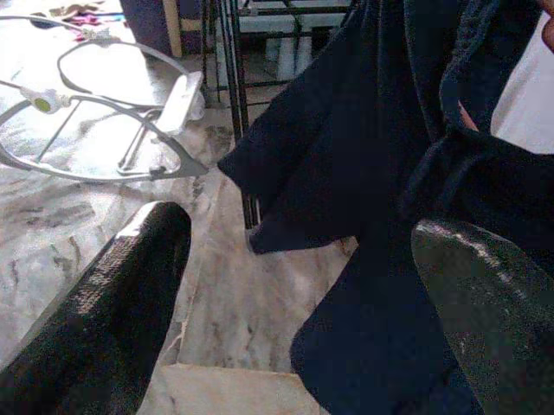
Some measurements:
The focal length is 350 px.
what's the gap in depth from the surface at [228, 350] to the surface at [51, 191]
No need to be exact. 26 centimetres
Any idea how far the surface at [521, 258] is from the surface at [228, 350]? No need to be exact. 78 centimetres
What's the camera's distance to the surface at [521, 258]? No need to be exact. 7 centimetres
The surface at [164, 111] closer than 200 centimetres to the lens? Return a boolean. True
